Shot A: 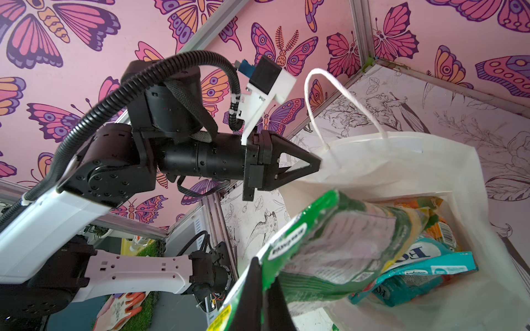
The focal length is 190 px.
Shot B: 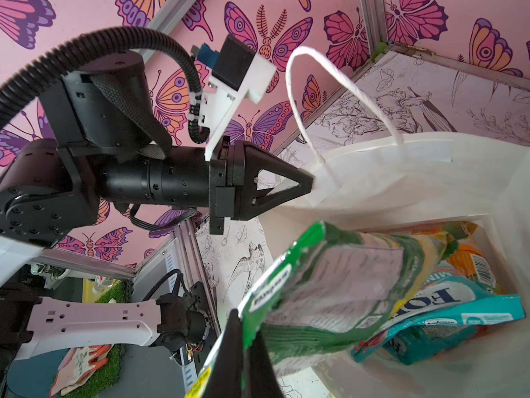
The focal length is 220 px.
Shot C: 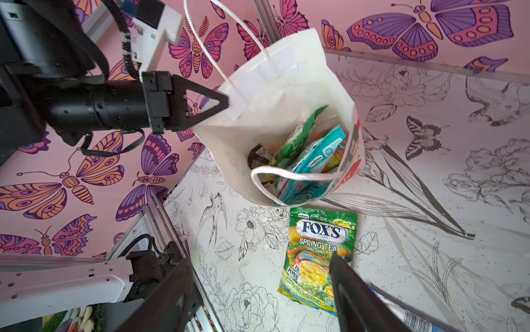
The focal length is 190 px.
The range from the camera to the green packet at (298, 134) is 31.5 cm.
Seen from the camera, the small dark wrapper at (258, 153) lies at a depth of 40.9 cm.
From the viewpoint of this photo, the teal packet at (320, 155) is 26.2 cm away.
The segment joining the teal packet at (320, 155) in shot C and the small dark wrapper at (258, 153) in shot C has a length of 17.2 cm.
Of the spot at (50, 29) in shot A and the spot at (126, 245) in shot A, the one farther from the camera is the spot at (126, 245) in shot A.
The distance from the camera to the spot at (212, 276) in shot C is 46.8 cm.
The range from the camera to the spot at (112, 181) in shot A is 19.2 cm.
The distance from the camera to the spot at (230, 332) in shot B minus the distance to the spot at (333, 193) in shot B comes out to -17.7 cm.
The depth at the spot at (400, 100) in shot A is 50.7 cm.
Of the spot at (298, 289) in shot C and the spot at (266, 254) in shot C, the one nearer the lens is the spot at (298, 289) in shot C.
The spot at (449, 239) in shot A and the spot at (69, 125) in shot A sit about 76.4 cm from each other.
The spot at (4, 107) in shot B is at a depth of 8.7 cm.
